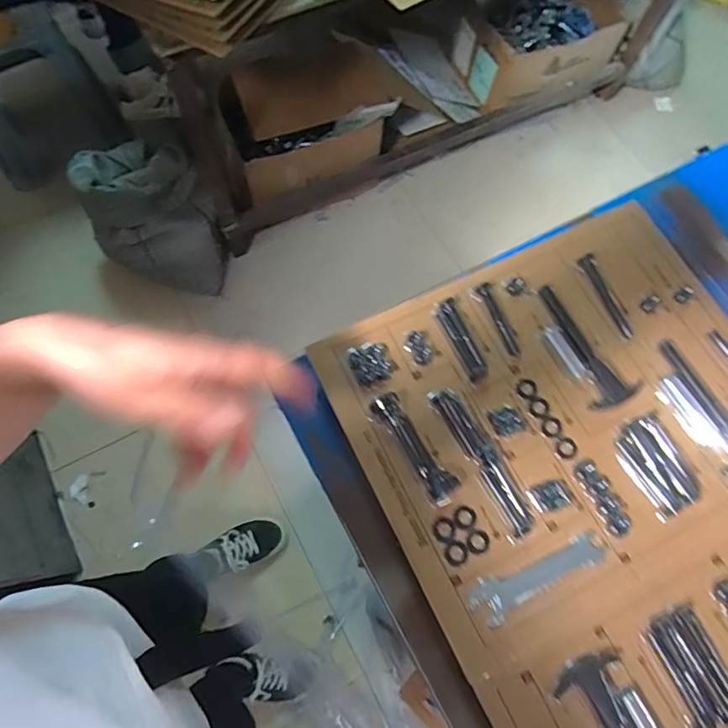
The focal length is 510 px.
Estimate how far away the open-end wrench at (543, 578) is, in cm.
41.2
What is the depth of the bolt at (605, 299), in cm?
51.0
